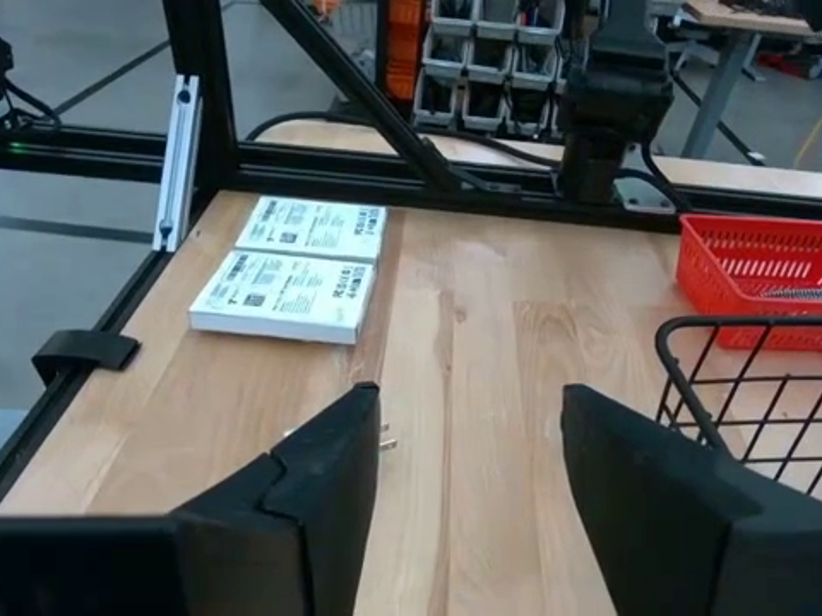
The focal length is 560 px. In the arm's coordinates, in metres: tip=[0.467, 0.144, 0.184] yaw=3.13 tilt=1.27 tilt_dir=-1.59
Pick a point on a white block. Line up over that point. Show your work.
White block: pixel (281, 296)
Spot straight below the gripper: below the image
Gap right in the image ≈ -0.099 m
Gap up in the image ≈ 0.241 m
Image right, in the arm's axes = (cos(yaw), sin(yaw)) = (cos(3.13), sin(3.13)) = (-1.000, 0.012)
Image up, in the arm's axes = (-sin(yaw), cos(yaw)) = (-0.012, -1.000)
Move = gap right × image right + gap up × image up = -0.099 × (-1.000, 0.012) + 0.241 × (-0.012, -1.000) = (0.096, -0.242) m
Goal = tip + move = (0.467, 0.144) + (0.096, -0.242) = (0.563, -0.098) m
Length of the move = √(0.096² + (-0.242)²) = 0.260 m
Lined up before moving (within 0.02 m)? 0.260 ≥ 0.02, so no
